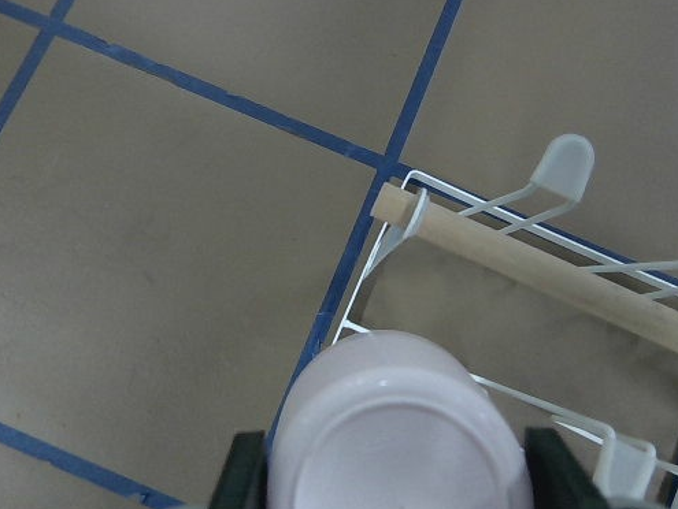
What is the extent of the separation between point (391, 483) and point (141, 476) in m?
0.270

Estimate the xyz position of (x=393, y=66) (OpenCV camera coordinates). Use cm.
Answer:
(3.6, -12.4, 41.6)

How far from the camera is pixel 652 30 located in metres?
0.428

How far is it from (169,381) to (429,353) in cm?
25.5

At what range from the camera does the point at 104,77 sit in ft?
1.336

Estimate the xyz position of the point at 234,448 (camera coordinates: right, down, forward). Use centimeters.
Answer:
(-2.4, 4.4, 14.6)

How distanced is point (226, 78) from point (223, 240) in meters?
0.106

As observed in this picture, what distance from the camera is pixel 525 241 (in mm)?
401

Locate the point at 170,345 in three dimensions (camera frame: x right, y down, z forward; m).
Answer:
(-0.101, 0.054, 0.385)

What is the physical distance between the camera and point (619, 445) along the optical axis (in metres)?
0.235

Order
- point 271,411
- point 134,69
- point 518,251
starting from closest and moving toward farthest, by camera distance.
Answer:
point 518,251 → point 271,411 → point 134,69

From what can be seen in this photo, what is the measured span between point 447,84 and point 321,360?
0.954 ft

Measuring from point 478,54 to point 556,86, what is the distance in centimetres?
5.6

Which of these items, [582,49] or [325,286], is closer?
[325,286]

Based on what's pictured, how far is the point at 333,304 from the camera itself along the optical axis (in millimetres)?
392

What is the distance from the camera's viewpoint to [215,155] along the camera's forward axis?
0.403m

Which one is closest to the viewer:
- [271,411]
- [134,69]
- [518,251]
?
[518,251]

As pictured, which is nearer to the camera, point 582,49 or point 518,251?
point 518,251

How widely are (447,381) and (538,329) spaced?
10.37 inches

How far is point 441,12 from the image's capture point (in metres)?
0.423

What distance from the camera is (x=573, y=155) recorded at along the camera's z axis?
0.808 feet

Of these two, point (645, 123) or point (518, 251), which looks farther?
point (645, 123)

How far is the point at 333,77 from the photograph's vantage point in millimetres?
413
